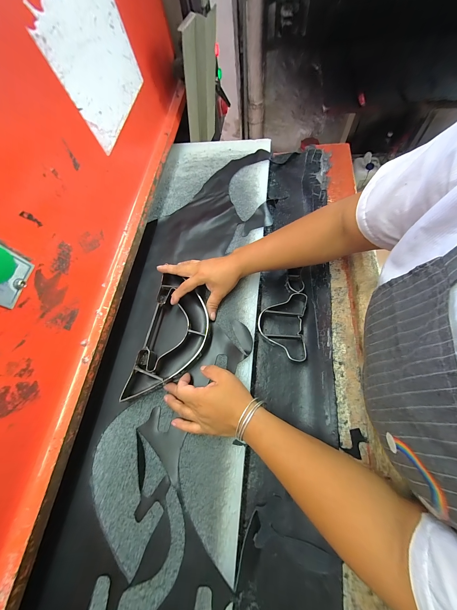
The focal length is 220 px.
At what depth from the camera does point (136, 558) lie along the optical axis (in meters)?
0.310

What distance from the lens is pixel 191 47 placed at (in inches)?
19.90

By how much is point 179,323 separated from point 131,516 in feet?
0.996

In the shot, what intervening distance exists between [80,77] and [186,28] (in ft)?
1.029

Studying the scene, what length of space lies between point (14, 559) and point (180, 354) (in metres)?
0.313

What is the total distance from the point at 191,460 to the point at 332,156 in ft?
2.511

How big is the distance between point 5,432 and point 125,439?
160 mm

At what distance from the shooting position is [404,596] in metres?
0.189

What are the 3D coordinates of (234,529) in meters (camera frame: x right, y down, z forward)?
(0.009, 0.317, 0.310)

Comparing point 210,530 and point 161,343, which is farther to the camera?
point 161,343

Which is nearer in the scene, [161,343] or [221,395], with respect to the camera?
[221,395]

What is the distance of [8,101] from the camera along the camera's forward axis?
0.790ft

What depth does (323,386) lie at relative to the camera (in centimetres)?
38.1

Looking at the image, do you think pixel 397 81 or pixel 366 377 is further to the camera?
pixel 397 81

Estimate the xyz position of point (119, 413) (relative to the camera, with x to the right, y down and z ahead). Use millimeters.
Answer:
(-191, 190, 384)

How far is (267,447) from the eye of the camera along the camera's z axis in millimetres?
283

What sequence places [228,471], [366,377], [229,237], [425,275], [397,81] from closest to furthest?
[425,275] < [366,377] < [228,471] < [229,237] < [397,81]

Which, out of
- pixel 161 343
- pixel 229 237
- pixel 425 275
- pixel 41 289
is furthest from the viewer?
pixel 229 237

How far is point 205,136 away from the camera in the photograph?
2.562ft

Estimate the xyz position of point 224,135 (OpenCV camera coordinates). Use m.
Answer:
(-0.032, -1.231, 1.589)

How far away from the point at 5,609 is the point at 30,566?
0.034 meters

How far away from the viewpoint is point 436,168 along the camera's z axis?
0.699 ft

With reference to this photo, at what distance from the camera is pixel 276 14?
3.672 ft
